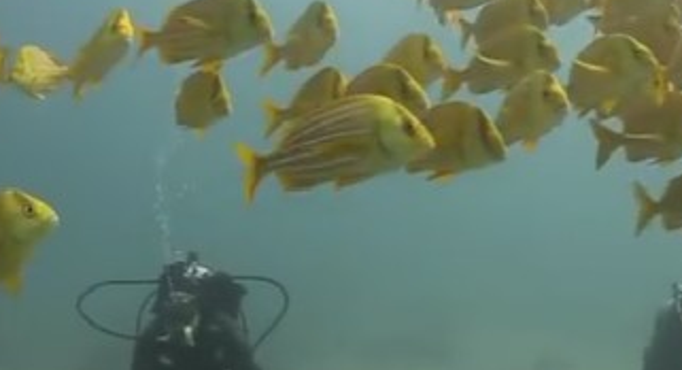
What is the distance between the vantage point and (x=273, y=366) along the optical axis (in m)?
18.8

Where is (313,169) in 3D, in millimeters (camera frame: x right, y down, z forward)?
(-79, -46, 3356)

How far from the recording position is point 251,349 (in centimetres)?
590

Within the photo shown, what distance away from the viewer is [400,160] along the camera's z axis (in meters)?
3.33

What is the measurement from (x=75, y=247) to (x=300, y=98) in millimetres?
37358

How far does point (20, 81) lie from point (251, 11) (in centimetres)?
124

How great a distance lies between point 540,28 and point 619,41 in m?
0.41

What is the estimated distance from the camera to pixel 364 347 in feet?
65.6

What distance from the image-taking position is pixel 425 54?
437 centimetres

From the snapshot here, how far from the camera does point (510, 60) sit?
14.1ft

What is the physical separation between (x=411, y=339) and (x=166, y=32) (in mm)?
16660

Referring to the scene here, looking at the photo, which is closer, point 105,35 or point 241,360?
point 105,35

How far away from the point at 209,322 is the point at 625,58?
280 centimetres

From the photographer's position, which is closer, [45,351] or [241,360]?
[241,360]

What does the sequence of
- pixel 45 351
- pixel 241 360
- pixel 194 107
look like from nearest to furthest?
pixel 194 107, pixel 241 360, pixel 45 351

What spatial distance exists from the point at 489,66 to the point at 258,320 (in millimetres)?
22434

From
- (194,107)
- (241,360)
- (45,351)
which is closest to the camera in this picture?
(194,107)

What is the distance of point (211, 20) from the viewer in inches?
162

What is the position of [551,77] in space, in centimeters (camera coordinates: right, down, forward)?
(76, -39, 402)

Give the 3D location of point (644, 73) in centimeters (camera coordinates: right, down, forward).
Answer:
(111, -41, 405)

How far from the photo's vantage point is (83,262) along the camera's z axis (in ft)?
132

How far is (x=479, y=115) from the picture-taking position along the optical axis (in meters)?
3.60
